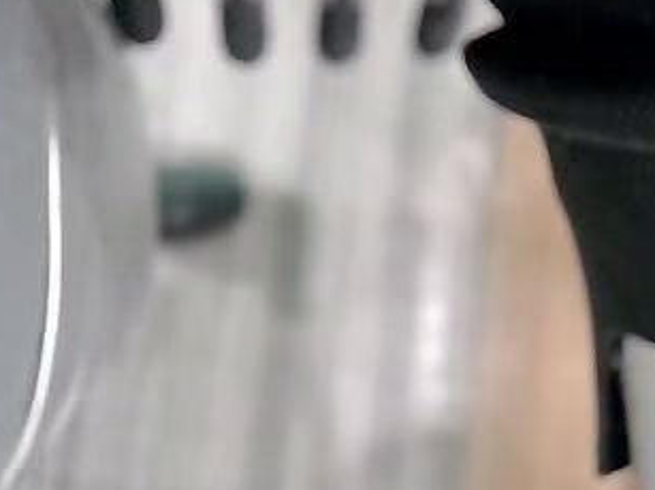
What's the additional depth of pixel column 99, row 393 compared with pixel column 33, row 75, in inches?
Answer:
15.9
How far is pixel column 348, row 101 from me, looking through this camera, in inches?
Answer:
23.5
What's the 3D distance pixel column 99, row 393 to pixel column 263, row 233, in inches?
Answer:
7.5
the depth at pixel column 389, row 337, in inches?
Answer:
23.7
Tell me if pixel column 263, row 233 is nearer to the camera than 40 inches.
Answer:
Yes.
